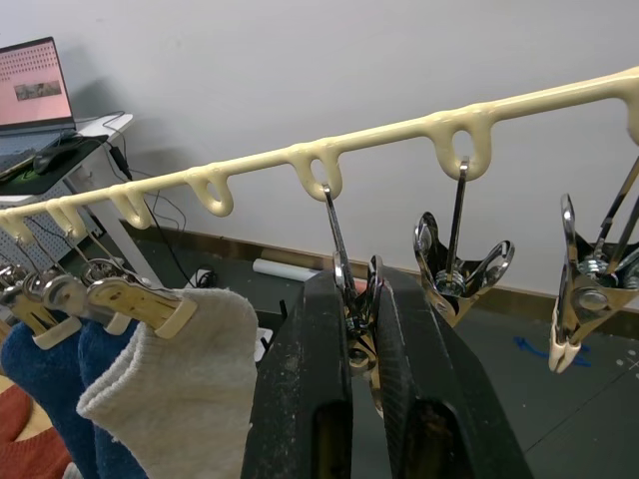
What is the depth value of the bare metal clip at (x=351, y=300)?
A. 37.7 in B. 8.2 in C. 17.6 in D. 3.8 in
D
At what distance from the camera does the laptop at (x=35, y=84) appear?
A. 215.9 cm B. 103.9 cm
B
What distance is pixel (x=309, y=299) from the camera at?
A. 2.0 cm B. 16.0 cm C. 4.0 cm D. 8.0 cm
D
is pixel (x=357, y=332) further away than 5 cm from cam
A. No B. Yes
B
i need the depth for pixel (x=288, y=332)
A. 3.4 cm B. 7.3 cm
B
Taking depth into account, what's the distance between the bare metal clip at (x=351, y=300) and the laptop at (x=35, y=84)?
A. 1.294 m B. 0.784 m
A
